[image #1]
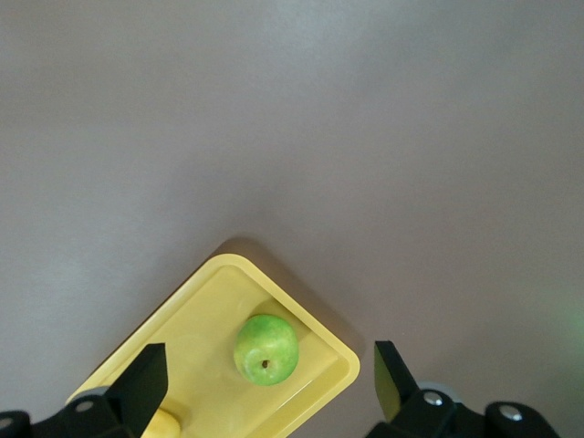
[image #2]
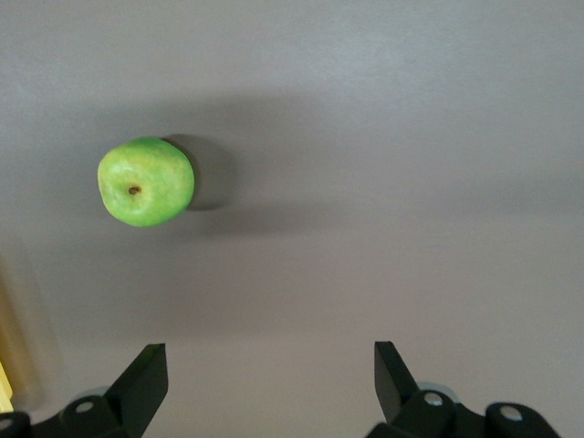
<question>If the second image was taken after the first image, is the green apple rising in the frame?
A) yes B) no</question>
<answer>A</answer>
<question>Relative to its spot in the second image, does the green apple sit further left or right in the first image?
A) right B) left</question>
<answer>A</answer>
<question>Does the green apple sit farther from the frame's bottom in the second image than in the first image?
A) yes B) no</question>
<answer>A</answer>
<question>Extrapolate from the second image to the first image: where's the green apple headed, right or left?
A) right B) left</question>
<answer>A</answer>
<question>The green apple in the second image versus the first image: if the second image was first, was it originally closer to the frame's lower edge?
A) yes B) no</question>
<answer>B</answer>
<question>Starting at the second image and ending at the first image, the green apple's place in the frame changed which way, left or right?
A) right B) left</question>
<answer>A</answer>
